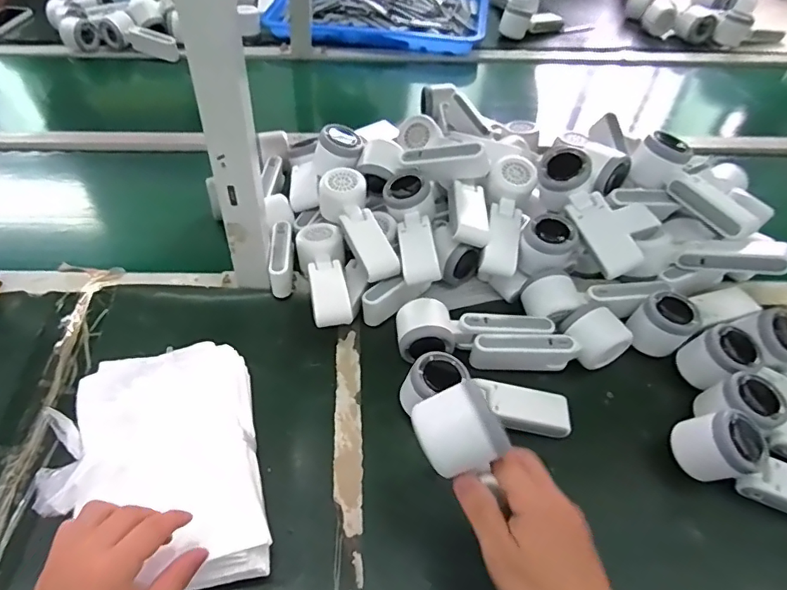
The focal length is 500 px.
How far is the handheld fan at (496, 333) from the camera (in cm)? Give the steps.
Opposite edges: (395, 327), (580, 347)
True size ~ 20.2 cm
Apparent size = sqrt((580 - 395)**2 + (347 - 327)**2) = 186 px
Distance from the camera = focal length * true size / apparent size = 500 * 20.2 / 186 = 54.3 cm
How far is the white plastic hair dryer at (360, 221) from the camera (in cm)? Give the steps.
Opposite edges: (331, 169), (379, 281)
True size ~ 14.4 cm
Apparent size = sqrt((379 - 331)**2 + (281 - 169)**2) = 122 px
Distance from the camera = focal length * true size / apparent size = 500 * 14.4 / 122 = 59.0 cm
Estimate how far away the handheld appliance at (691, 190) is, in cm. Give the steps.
Opposite edges: (636, 149), (762, 225)
True size ~ 17.5 cm
Apparent size = sqrt((762 - 636)**2 + (225 - 149)**2) = 147 px
Distance from the camera = focal length * true size / apparent size = 500 * 17.5 / 147 = 59.5 cm
